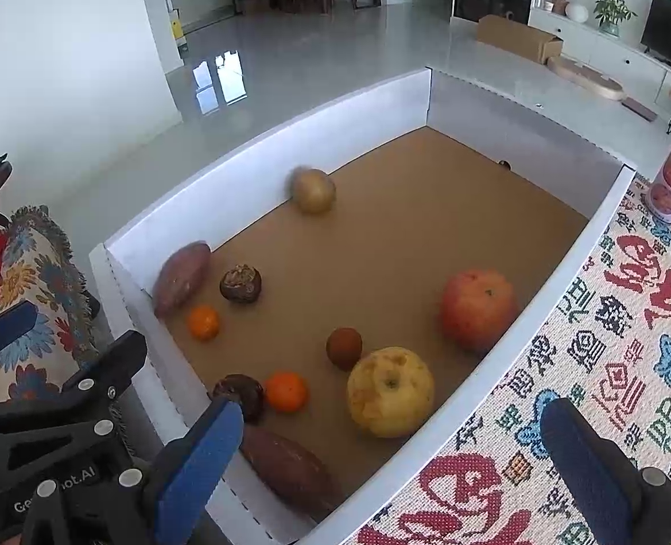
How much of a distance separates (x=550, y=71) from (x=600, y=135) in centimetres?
87.2

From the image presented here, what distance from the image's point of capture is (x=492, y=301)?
0.795 feet

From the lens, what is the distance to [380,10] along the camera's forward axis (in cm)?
305.1

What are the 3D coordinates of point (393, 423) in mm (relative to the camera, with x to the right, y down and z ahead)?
(36, 97, 212)

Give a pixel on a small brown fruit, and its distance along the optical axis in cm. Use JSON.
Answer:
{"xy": [344, 346], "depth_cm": 26.8}

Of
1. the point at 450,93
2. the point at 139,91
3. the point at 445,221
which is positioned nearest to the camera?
the point at 445,221

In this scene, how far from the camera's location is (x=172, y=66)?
2.429 m

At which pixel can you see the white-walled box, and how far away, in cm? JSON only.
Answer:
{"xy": [505, 347], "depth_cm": 17.9}

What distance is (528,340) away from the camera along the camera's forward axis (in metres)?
0.179

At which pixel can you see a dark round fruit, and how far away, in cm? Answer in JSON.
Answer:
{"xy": [241, 392], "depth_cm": 25.5}

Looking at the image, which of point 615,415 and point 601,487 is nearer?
point 601,487

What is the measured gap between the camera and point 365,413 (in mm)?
215

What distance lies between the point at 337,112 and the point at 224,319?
0.253 m

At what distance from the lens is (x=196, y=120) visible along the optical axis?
5.753 feet

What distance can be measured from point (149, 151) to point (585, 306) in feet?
6.389

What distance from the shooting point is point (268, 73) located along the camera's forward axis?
2.056 m

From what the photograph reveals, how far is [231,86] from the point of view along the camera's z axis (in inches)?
78.35

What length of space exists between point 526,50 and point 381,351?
9.037ft

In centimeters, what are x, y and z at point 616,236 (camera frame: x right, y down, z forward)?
(34.1, -5.3, 33.2)

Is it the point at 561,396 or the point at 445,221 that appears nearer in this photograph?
the point at 561,396
